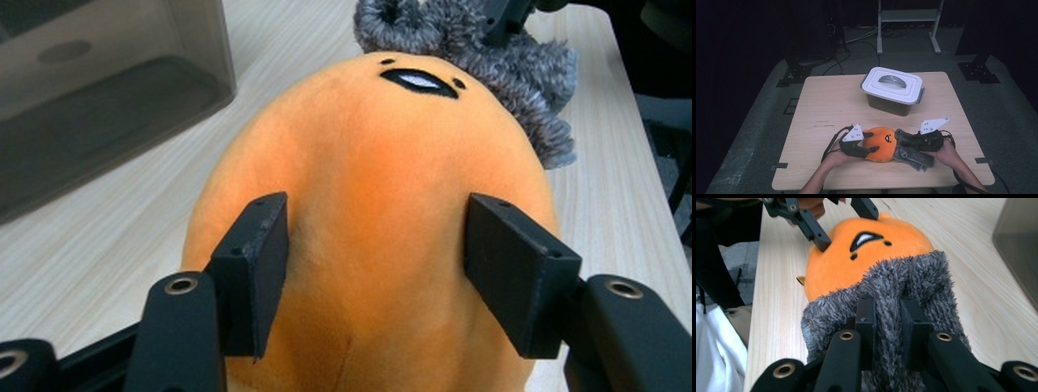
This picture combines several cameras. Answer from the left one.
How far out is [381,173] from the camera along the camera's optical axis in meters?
0.092

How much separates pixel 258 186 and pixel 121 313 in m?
0.122

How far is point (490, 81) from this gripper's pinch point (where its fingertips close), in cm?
7.6

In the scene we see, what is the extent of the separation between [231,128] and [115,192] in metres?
0.087

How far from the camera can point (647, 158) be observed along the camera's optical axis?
0.229m

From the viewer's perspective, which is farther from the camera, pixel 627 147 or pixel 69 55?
pixel 627 147

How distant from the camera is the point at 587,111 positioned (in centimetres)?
26.2

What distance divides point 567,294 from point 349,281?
48 mm

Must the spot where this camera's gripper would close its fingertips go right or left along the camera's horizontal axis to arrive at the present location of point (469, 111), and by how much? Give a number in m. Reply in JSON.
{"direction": "right", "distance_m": 0.025}

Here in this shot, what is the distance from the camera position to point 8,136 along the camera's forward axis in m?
0.185

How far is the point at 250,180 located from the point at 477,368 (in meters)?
0.079

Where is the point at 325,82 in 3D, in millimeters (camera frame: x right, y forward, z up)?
(-6, 109, 35)

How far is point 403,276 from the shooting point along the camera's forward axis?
0.090 meters

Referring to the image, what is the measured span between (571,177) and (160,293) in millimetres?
235

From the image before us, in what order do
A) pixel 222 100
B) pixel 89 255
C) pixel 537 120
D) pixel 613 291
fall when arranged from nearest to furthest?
pixel 613 291 → pixel 537 120 → pixel 89 255 → pixel 222 100

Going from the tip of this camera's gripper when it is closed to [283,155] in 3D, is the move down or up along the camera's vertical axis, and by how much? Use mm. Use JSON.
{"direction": "up", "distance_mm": 19}

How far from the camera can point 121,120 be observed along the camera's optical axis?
222mm

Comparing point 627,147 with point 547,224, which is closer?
point 547,224

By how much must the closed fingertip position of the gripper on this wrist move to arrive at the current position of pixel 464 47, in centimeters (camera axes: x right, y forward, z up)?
(3.8, 2.7, 6.7)

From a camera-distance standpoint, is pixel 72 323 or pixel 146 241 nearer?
pixel 72 323

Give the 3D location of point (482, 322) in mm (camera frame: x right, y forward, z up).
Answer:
(36, 93, -33)

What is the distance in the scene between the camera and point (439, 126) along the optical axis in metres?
0.095

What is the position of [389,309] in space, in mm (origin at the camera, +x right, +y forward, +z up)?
(11, 89, -29)

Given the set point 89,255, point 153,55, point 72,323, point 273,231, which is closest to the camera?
point 273,231

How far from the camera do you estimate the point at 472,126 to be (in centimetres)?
9.8

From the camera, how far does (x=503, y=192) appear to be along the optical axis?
0.099 meters
